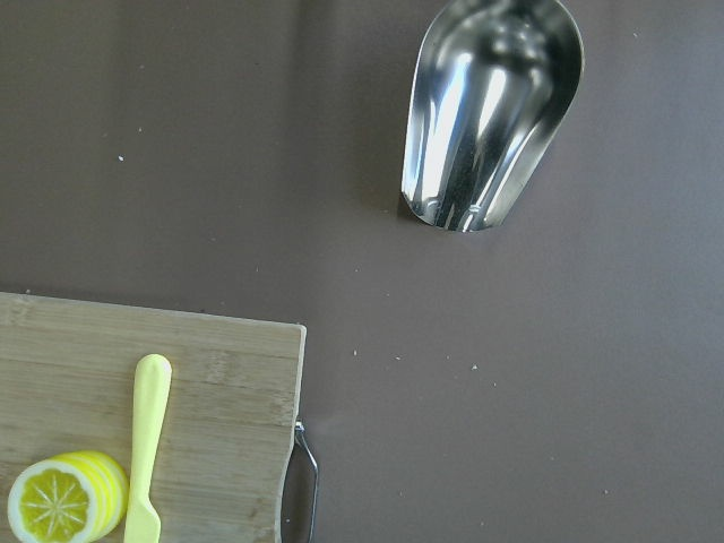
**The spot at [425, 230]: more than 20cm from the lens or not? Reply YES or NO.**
YES

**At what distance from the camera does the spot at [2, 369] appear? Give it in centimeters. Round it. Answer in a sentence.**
From where the picture was taken, the spot at [2, 369] is about 34cm away.

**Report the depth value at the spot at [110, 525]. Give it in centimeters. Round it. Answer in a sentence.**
Along the camera's viewing axis, the spot at [110, 525] is 33cm out.

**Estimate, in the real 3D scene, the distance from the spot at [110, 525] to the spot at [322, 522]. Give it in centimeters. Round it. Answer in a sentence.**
In the real scene, the spot at [110, 525] and the spot at [322, 522] are separated by 14cm, point to point.

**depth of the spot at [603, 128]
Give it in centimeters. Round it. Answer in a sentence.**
Measured from the camera, the spot at [603, 128] is 35cm away.

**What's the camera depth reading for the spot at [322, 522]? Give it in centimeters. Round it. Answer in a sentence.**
The estimated depth of the spot at [322, 522] from the camera is 35cm.

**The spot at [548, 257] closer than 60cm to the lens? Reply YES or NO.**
YES

